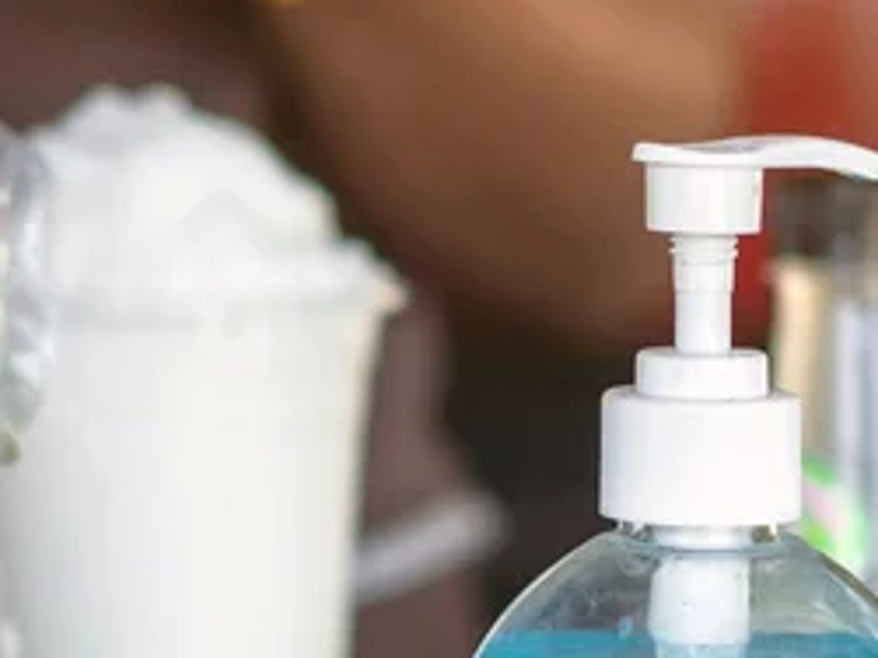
1. which is nearer, the white plastic cup at x=194, y=635 or the pump nozzle at x=701, y=379
The pump nozzle.
2. What is the longest measurement of the pump nozzle at x=701, y=379?
2.3 inches.
